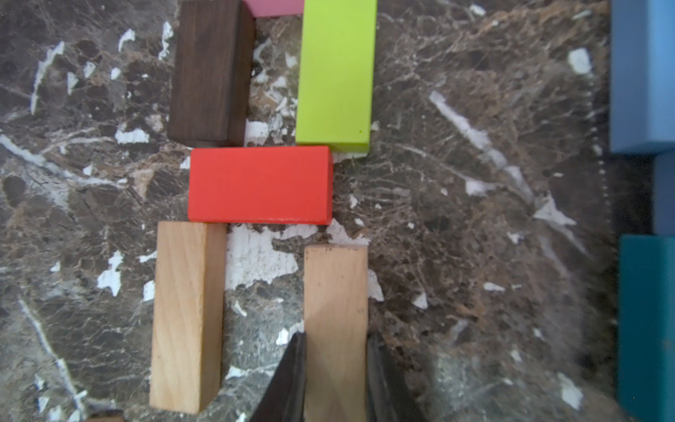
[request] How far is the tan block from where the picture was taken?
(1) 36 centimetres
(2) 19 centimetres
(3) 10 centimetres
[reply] (3) 10 centimetres
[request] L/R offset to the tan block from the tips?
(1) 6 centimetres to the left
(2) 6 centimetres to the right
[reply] (1) 6 centimetres to the left
